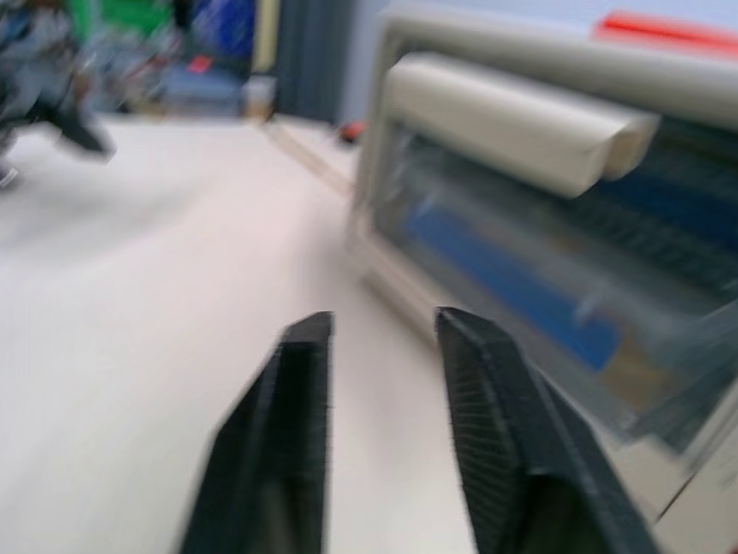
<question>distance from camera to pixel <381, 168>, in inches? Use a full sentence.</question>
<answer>Measured from the camera, pixel <381, 168> is 13.2in away.</answer>
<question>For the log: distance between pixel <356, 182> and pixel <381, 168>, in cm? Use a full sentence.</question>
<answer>From pixel <356, 182> to pixel <381, 168> it is 2.1cm.</answer>
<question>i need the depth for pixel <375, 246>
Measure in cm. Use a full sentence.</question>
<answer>In camera coordinates, pixel <375, 246> has a depth of 34.3cm.</answer>
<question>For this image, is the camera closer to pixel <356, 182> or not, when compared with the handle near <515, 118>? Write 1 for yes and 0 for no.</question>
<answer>0</answer>
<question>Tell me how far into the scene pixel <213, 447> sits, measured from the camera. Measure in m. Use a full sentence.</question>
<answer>Looking through the camera, pixel <213, 447> is about 0.065m away.</answer>
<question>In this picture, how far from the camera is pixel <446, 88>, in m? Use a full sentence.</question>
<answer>The distance between the lens and pixel <446, 88> is 0.222m.</answer>
